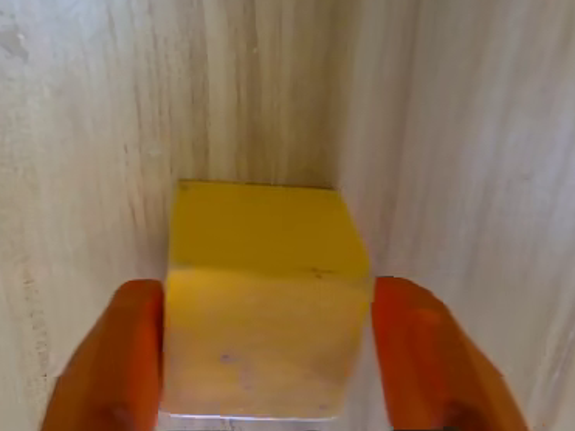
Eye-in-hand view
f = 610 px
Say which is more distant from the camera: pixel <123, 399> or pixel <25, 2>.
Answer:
pixel <25, 2>
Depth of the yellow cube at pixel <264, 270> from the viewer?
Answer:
115 millimetres
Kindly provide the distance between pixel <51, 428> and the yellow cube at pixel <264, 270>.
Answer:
47 millimetres
